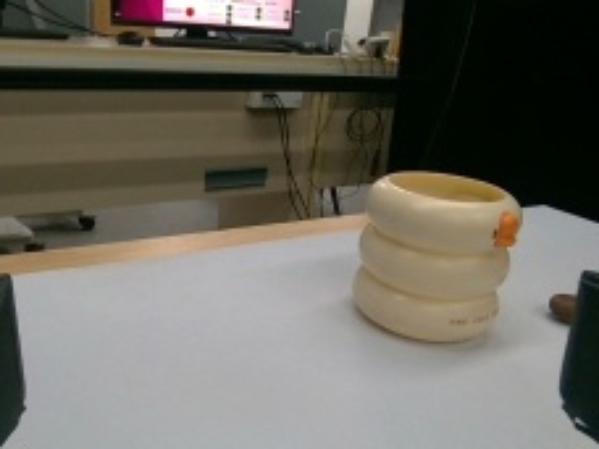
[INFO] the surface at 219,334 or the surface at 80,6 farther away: surface at 80,6
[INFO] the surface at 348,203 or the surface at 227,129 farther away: surface at 348,203
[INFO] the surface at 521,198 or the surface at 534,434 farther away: surface at 521,198
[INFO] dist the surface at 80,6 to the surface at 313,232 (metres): 1.58
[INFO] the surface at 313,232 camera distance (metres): 0.64
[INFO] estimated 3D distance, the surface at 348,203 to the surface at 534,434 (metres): 1.73
